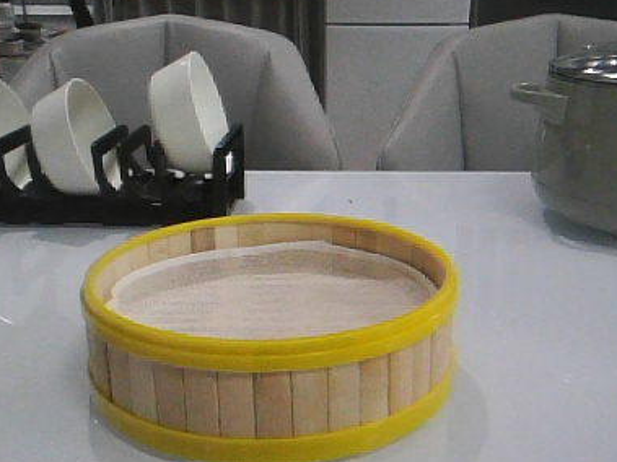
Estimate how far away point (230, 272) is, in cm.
56.8
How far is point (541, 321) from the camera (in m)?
0.571
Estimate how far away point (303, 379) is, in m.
0.387
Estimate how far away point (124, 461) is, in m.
0.415
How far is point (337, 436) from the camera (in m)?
0.401
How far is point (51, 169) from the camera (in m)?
0.743
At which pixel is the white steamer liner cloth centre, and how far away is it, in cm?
(241, 292), 54.3 cm
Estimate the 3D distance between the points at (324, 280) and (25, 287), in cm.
25.3
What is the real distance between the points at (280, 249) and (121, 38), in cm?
67.1
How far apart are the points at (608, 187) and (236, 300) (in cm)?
34.8
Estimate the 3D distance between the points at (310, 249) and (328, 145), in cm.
44.9
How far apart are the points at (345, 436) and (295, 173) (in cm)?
65.2
